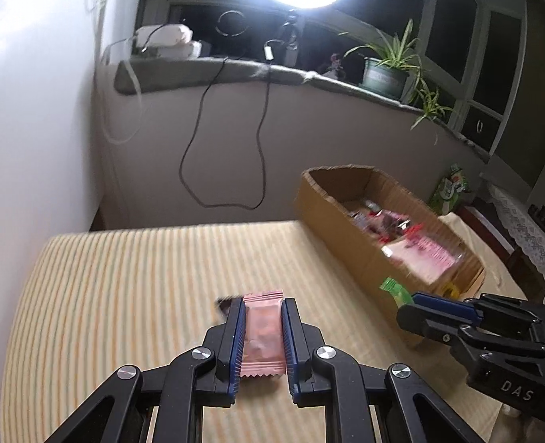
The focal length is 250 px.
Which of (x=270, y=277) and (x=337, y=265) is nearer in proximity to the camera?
(x=270, y=277)

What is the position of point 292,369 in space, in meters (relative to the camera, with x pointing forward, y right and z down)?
(0.070, 0.007, 0.048)

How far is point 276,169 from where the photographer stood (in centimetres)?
61.9

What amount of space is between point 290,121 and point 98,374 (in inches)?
22.76

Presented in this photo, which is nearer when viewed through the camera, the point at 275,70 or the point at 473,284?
the point at 473,284

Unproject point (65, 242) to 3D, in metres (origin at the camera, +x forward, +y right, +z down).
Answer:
(0.212, -0.243, 0.019)

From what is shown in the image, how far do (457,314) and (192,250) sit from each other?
25.3cm

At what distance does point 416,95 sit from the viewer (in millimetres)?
527

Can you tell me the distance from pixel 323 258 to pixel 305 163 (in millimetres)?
403

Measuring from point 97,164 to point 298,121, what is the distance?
475 mm

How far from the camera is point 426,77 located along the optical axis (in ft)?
4.154

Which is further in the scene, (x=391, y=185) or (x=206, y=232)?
(x=391, y=185)

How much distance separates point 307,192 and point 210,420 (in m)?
0.259

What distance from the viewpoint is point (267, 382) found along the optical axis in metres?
0.158

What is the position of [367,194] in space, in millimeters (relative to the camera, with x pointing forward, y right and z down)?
(405, 165, -48)

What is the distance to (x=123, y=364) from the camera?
0.139m

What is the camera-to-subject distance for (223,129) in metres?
0.507

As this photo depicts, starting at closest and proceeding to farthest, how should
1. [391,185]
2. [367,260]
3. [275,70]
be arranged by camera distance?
1. [367,260]
2. [391,185]
3. [275,70]

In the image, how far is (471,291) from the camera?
0.250 m

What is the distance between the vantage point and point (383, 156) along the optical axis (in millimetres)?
691

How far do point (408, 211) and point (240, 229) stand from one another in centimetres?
26.1

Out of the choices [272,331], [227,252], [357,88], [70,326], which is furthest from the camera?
[357,88]

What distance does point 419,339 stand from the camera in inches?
7.47
